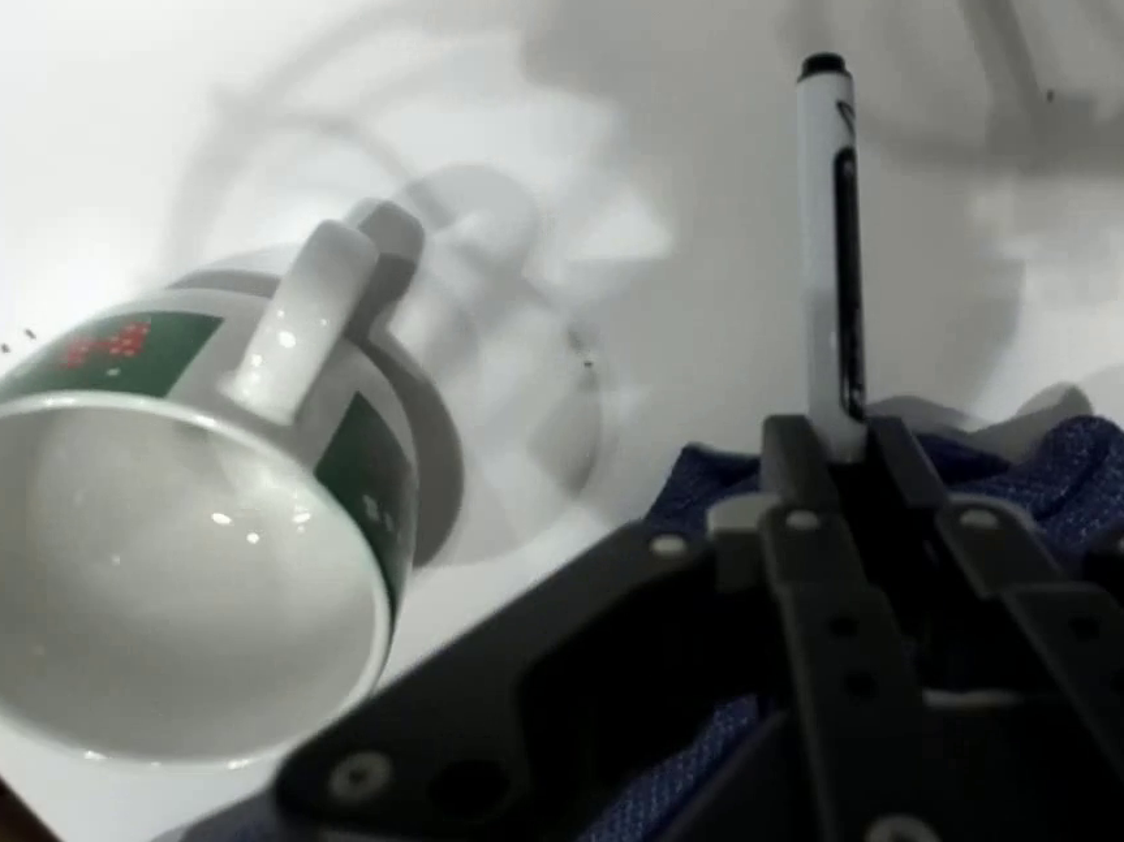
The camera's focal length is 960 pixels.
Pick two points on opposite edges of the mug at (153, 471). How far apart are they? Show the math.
True span ≈ 12.2 cm
Edge pixels: (93, 320), (266, 752)
Span in pixels = √((266 − 93)² + (752 − 320)²) = 465 px
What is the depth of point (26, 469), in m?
0.25
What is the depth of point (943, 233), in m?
0.29
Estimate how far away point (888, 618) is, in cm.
10.0
